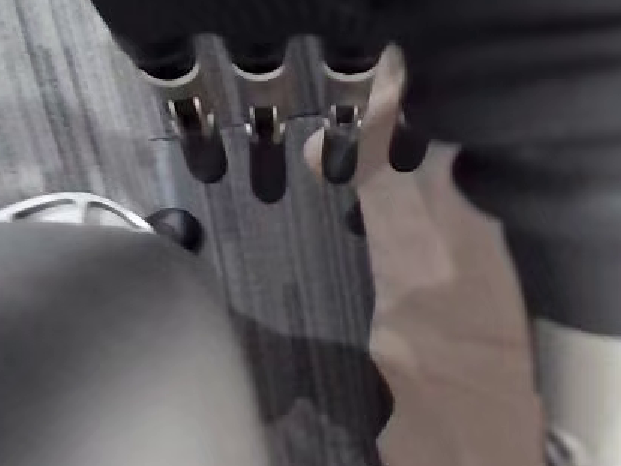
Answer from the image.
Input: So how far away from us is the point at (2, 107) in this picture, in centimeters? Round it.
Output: roughly 51 centimeters
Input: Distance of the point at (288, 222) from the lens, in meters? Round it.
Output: roughly 0.64 meters
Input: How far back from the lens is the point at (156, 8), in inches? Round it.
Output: roughly 3 inches
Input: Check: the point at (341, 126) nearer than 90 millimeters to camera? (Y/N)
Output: N
